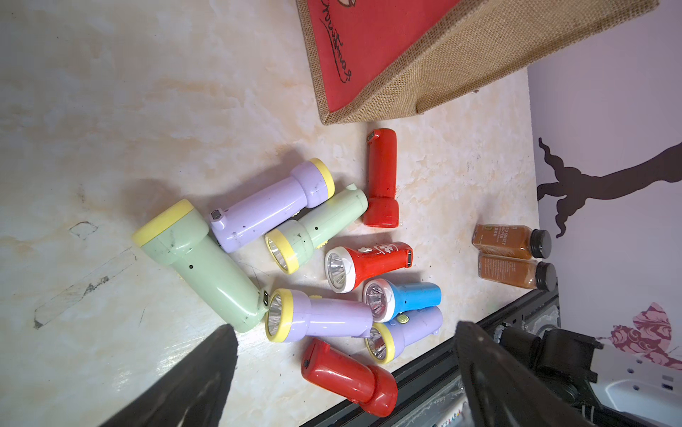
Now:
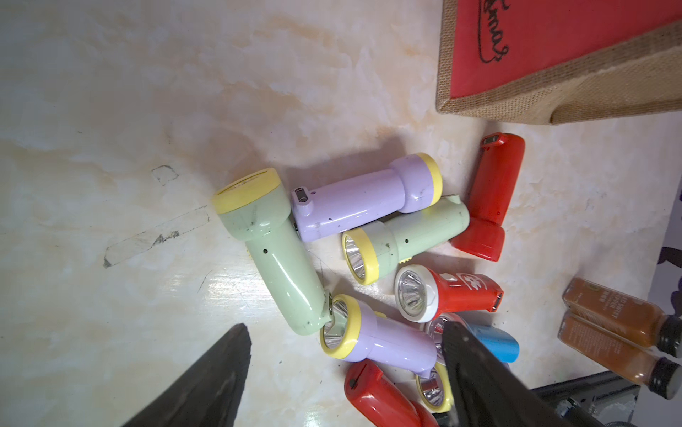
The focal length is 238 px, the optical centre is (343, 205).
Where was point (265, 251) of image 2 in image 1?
[191, 266]
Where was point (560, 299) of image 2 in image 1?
[471, 245]
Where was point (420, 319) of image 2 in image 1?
[344, 289]
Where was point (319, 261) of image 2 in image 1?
[251, 268]
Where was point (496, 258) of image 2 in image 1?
[395, 224]
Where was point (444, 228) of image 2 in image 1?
[347, 210]
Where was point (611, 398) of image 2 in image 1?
[537, 313]
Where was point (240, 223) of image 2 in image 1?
[161, 248]
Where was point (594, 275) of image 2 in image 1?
[491, 219]
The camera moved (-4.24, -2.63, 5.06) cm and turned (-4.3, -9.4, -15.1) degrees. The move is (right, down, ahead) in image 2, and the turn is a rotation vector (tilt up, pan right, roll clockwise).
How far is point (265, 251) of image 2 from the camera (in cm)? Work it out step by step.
In image 1: (191, 266)
Lens distortion: small
Corrected for the turn = (191, 266) rotated by (4.3, 9.4, 15.1) degrees = (235, 210)
Parallax in y = 210 - 251 = -41 px
Pixels from centre = 210 - 205 = 5 px
Depth = (focal length * move down - pixels from centre * move ahead) / parallax = (238 * (-2.63) - 5 * 5.06) / (-41) = (-625.94 - 25.3) / (-41) = -651.24 / (-41) = 15.9 cm
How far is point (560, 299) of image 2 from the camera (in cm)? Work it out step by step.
In image 1: (471, 245)
Lens distortion: small
Corrected for the turn = (471, 245) rotated by (4.3, 9.4, 15.1) degrees = (509, 270)
Parallax in x = 509 - 560 = -51 px
Pixels from centre = 509 - 343 = 166 px
Depth = (focal length * move right - pixels from centre * move ahead) / parallax = (238 * (-4.24) - 166 * 5.06) / (-51) = (-1009.12 - 839.96) / (-51) = -1849.08 / (-51) = 36.3 cm
